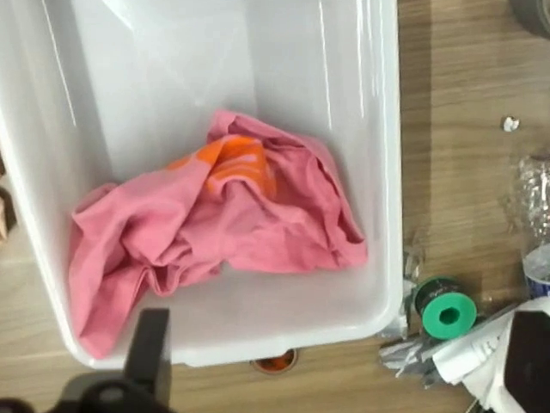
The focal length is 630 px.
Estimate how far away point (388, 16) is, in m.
0.397
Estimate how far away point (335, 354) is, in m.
0.632
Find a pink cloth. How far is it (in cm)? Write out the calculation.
Position in the image: (244, 206)
Edge pixels: (70, 267), (336, 171)
Span in pixels = sqrt((336 - 70)**2 + (267 - 171)**2) = 283 px
Real span ~ 22.9 cm
Distance from the camera = focal length * real span / span in pixels = 630 * 22.9 / 283 = 51.0 cm
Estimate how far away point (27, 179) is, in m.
0.444
